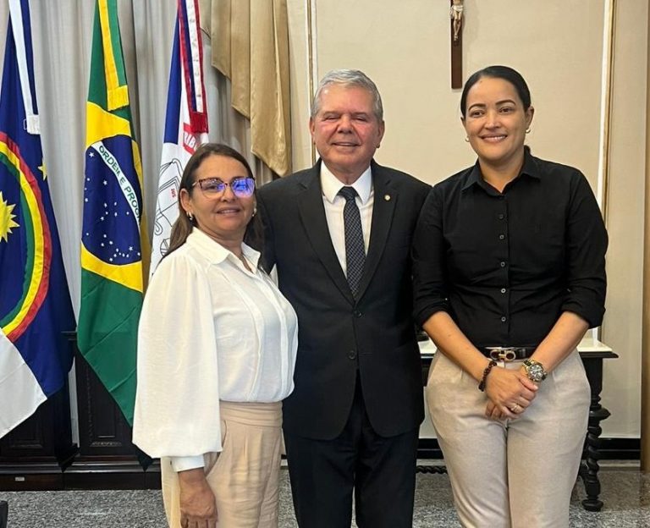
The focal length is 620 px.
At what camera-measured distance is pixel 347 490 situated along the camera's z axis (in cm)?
177

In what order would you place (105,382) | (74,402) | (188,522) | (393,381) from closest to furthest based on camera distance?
(188,522) → (393,381) → (105,382) → (74,402)

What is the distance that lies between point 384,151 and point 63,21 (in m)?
1.83

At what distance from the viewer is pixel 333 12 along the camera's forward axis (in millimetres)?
3262

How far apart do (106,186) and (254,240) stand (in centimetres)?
149

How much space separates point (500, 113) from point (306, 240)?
1.99 ft

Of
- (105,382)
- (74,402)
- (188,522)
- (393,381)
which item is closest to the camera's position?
(188,522)

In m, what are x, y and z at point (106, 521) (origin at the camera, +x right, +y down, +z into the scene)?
(-0.97, 1.14, 2.76)

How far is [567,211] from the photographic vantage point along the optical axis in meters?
1.57

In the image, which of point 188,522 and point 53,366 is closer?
point 188,522

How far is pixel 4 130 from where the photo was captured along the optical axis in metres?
2.85

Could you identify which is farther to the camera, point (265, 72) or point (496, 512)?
point (265, 72)

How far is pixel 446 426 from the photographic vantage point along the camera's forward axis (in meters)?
1.61

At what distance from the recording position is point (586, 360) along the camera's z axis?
2707 millimetres

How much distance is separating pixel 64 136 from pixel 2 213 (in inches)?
26.6

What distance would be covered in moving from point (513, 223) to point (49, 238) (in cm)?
222

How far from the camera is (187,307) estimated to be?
4.65 ft

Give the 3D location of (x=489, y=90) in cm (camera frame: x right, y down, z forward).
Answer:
(41, -43, 154)

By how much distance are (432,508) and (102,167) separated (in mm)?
2196

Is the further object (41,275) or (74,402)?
(74,402)

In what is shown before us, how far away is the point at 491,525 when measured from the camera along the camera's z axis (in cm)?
157

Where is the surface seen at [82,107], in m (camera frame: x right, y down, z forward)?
(-1.29, -0.84, 3.32)

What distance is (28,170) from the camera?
2877mm
